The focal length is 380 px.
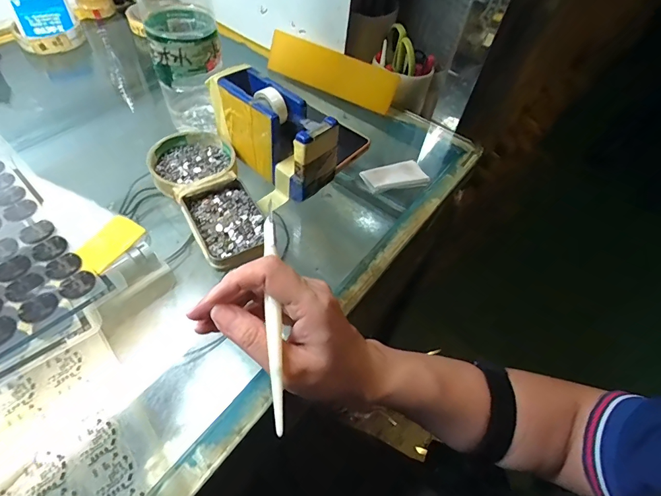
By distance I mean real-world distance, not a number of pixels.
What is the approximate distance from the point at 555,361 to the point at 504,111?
725 mm

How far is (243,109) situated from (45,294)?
225 millimetres

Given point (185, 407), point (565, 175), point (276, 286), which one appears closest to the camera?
point (276, 286)

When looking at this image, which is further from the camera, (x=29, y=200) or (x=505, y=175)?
(x=505, y=175)

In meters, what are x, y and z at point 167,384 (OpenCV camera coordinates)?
(-0.113, 0.095, 0.263)

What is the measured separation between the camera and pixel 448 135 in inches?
18.72

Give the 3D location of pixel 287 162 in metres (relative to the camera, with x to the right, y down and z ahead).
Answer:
(-0.041, -0.082, 0.363)

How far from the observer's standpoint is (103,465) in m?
0.232

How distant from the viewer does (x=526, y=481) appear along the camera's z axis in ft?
1.036

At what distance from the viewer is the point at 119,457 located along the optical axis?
0.235 m

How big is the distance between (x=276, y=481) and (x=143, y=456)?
25.2 centimetres

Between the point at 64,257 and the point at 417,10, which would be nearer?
the point at 64,257

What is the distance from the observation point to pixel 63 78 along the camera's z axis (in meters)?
0.595

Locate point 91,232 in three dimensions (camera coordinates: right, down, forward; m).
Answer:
(-0.213, -0.014, 0.338)

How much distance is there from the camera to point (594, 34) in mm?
388

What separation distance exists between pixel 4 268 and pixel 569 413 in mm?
470

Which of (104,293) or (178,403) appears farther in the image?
(104,293)

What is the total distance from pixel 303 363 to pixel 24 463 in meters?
0.178

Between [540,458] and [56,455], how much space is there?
1.116 feet

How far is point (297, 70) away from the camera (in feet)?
1.742

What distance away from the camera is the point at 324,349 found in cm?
23.4

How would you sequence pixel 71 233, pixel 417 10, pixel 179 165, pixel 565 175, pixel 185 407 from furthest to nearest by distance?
1. pixel 565 175
2. pixel 417 10
3. pixel 179 165
4. pixel 71 233
5. pixel 185 407

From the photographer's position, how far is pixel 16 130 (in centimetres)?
62.4
